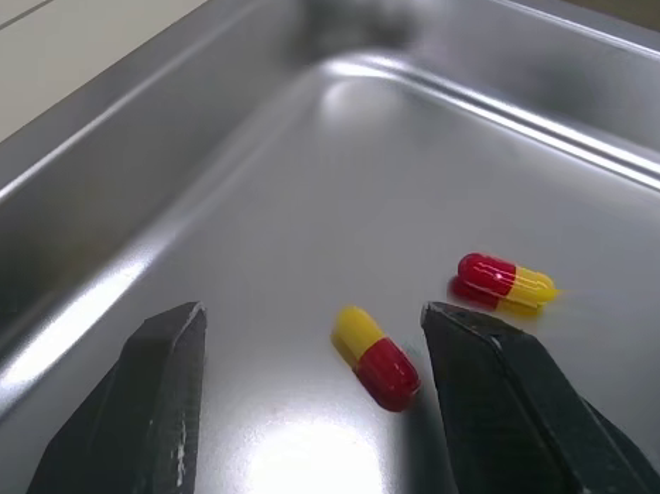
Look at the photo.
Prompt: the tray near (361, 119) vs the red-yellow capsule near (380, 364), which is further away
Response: the tray

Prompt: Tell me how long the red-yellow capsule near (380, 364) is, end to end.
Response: 2.1 centimetres

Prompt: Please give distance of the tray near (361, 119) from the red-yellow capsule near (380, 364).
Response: 7.2 centimetres

